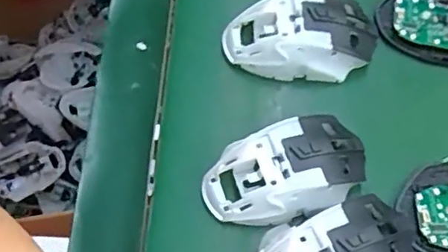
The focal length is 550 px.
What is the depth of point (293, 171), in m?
0.365
